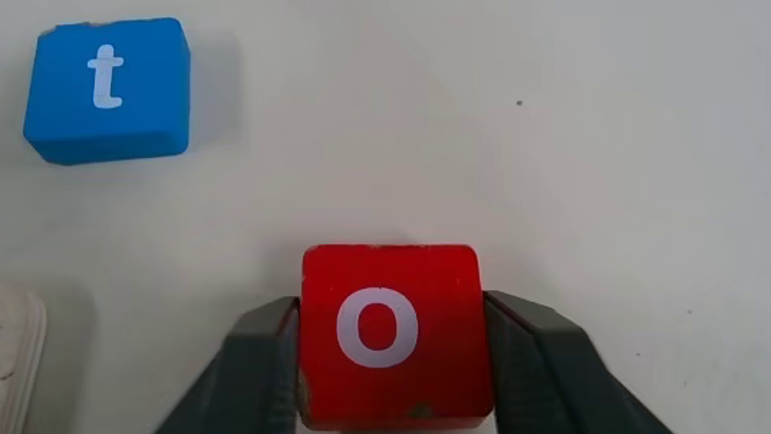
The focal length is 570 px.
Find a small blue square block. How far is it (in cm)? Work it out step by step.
Pixel: (109, 84)
Opposite edges: (29, 97), (188, 86)
Span in the image = √((188 - 29)² + (97 - 86)²) = 159 px
Real span ≈ 3.2 cm
Depth = focal length × real span / span in the image = 570 × 3.2 / 159 = 11.5 cm
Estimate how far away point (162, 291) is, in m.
0.109
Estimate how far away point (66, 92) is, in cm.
11.8
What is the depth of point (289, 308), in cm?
9.3
